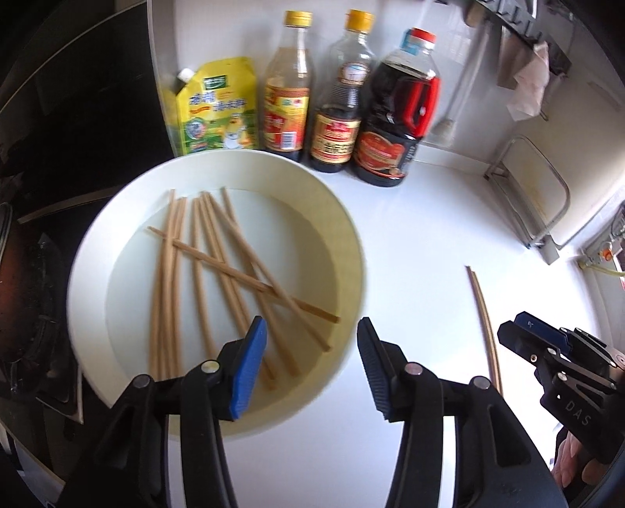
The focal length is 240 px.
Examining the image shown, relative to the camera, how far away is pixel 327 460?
0.548 ft

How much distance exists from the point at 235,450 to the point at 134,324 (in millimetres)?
157

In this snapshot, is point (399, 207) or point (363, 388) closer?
point (363, 388)

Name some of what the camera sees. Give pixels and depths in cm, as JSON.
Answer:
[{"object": "white bowl", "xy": [352, 250], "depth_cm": 21.2}]

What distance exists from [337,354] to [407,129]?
0.990 feet

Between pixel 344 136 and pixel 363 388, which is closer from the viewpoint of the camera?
pixel 363 388

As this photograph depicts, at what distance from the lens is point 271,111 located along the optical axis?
27.3 centimetres

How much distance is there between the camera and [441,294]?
0.905 ft

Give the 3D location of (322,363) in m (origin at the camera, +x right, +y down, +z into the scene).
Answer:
(0.009, 0.083, 0.184)

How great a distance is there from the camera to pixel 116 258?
0.710 feet

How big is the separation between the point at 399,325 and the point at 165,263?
26.4 centimetres

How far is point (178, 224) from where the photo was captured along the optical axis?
24.8cm

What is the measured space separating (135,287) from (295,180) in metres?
0.214

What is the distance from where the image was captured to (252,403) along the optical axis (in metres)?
0.170

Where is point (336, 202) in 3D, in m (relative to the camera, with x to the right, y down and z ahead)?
(0.024, -0.057, 0.222)

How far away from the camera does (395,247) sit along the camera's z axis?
0.304m

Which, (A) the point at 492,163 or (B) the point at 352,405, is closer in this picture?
(B) the point at 352,405

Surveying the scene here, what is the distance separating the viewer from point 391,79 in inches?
8.80
